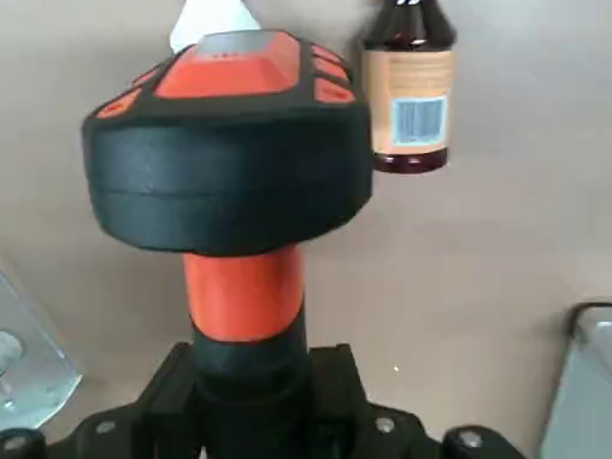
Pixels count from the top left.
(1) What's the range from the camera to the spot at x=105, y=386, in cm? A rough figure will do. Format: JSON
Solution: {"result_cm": 38}
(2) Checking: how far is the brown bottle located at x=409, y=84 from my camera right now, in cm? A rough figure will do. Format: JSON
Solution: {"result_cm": 21}
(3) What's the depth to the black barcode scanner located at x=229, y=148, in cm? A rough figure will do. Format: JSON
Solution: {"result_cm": 7}
